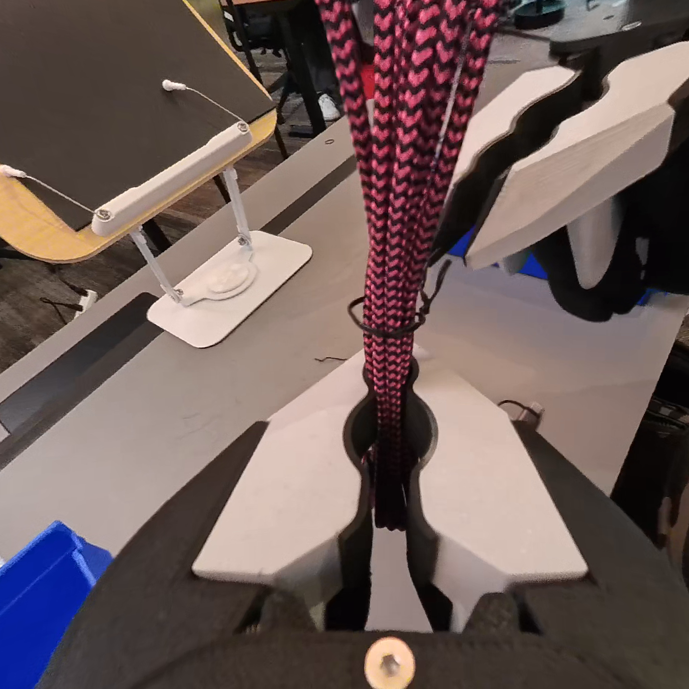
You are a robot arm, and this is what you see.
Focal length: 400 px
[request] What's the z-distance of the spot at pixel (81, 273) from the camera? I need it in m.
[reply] It's about 2.43 metres away.
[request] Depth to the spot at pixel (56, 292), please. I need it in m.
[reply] 2.36 metres, roughly.
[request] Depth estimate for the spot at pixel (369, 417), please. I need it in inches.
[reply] I'd say 4 inches.
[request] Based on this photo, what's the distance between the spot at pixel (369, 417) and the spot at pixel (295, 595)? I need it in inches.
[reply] Straight line: 2 inches.
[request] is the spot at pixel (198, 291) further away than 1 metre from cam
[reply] no
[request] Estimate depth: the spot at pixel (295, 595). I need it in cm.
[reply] The depth is 6 centimetres.
